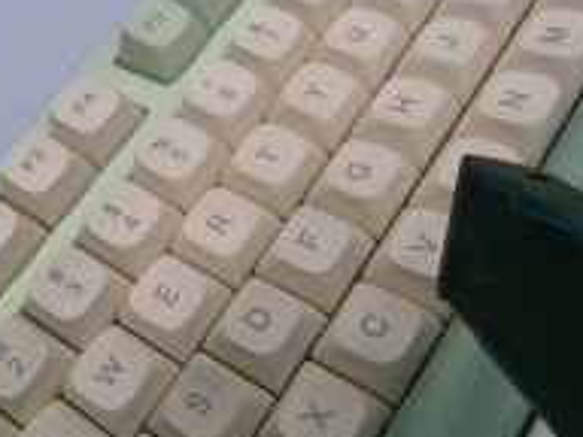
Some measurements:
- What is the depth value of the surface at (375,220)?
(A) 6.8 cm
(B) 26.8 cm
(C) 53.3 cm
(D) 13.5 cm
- (D) 13.5 cm
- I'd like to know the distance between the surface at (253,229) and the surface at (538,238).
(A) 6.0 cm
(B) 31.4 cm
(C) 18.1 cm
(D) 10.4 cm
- (A) 6.0 cm
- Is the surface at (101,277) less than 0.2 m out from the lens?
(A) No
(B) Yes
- (B) Yes
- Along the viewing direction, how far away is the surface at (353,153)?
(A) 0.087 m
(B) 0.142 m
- (B) 0.142 m
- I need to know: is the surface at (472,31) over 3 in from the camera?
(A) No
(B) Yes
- (B) Yes
